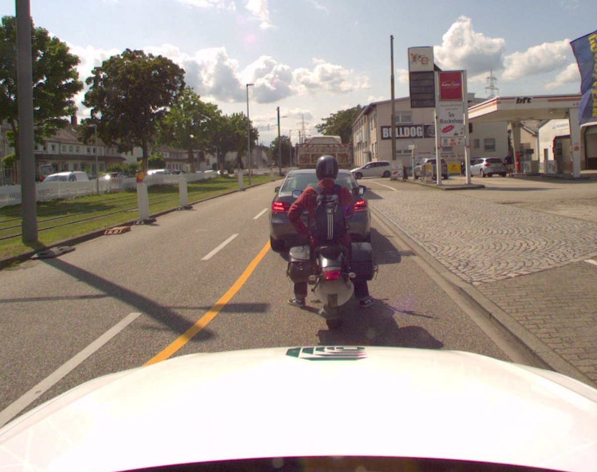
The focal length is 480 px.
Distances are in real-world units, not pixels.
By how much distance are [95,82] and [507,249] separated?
40.7 m

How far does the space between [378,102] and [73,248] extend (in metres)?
41.9

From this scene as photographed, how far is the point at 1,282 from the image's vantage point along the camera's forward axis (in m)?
7.62

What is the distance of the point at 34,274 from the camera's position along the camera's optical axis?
8061 mm

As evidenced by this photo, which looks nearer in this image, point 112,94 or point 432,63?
point 432,63

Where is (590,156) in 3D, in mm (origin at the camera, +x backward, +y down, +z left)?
(-40290, -6786, -25407)

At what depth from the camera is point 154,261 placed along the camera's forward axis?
329 inches

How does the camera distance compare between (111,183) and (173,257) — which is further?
(111,183)

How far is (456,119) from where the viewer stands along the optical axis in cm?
2460

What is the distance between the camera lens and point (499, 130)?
57.1 meters

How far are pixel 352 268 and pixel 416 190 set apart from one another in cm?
1973

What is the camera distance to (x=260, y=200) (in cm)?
2106

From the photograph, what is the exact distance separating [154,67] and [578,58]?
106ft

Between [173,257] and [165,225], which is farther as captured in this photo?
[165,225]

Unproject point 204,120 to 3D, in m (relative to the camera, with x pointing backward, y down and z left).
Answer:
(-62.83, -15.11, 12.38)

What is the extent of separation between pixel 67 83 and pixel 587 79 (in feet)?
80.3

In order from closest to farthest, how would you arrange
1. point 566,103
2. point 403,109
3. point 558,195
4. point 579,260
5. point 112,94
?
point 579,260, point 558,195, point 566,103, point 112,94, point 403,109

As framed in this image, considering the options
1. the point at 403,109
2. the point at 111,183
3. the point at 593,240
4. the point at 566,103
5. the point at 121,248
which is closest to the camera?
the point at 593,240

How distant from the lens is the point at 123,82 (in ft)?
126

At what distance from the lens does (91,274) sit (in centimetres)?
769

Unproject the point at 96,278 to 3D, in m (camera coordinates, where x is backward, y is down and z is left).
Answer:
(-7.29, 0.58, 2.91)

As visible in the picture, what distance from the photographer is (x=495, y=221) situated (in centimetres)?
1096

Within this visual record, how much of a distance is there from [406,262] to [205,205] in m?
13.8
